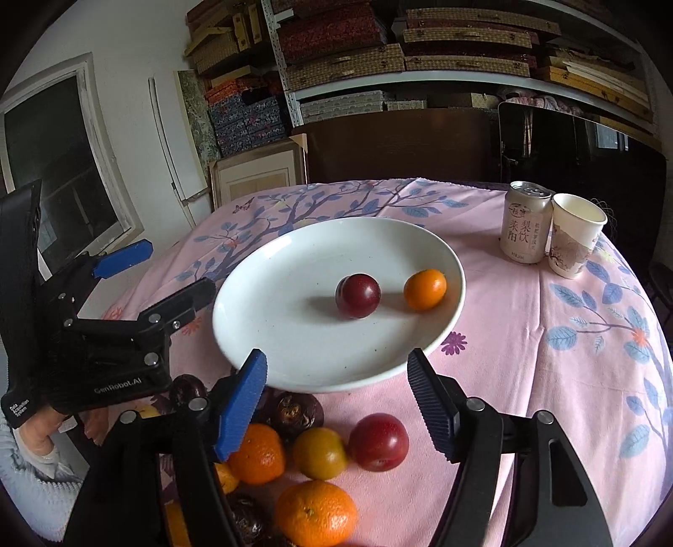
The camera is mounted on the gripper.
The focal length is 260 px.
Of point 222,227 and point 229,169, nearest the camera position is point 222,227.
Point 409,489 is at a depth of 12 centimeters.
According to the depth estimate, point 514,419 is 7 centimeters from the camera.
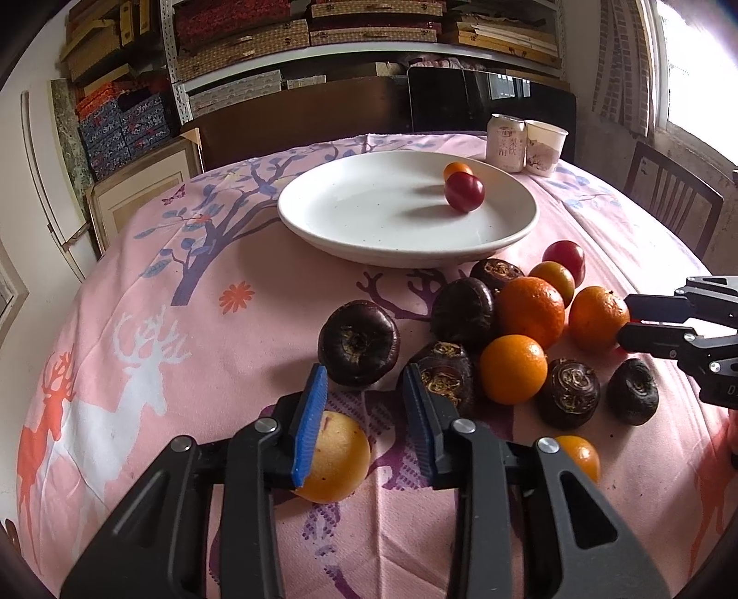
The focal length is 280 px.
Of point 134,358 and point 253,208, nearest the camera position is point 134,358.
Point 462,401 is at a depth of 12 centimeters.
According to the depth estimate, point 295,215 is 24 centimeters from the camera.
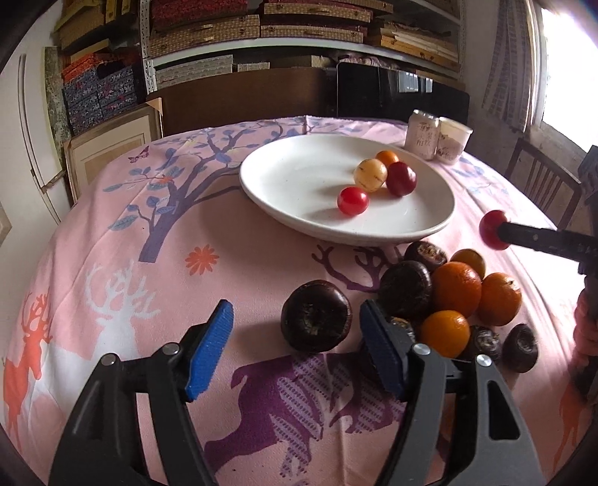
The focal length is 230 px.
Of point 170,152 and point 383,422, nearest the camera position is point 383,422.
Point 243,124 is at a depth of 51 centimeters.
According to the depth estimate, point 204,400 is 11 centimeters from the camera.
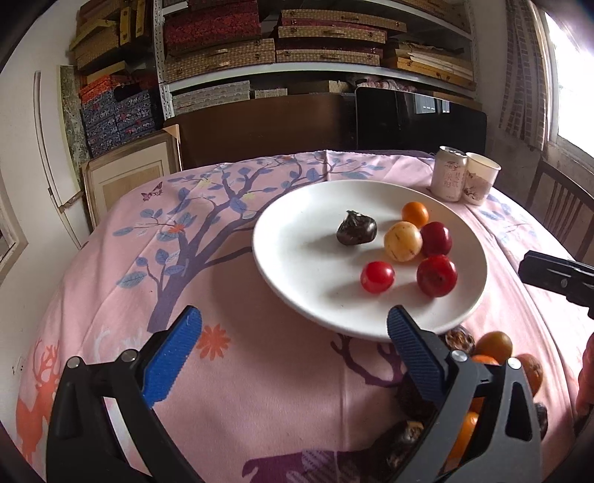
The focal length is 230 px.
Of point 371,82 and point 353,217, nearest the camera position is point 353,217.
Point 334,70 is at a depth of 87 centimeters.
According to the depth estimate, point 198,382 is 14 centimeters from the camera.
